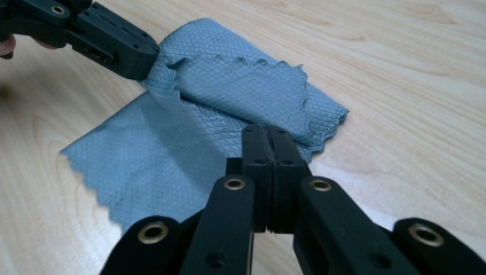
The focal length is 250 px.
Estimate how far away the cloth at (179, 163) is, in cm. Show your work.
Real size ≈ 13.2 cm
Endpoints: (122, 227), (274, 60)
Size in pixels = √((274 - 122)² + (227 - 60)²) = 226 px
Distance = focal length × real size / size in pixels = 250 × 13.2 / 226 = 14.6 cm
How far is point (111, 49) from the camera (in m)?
0.133
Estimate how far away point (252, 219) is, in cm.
6.0
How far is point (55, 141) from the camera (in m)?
0.172
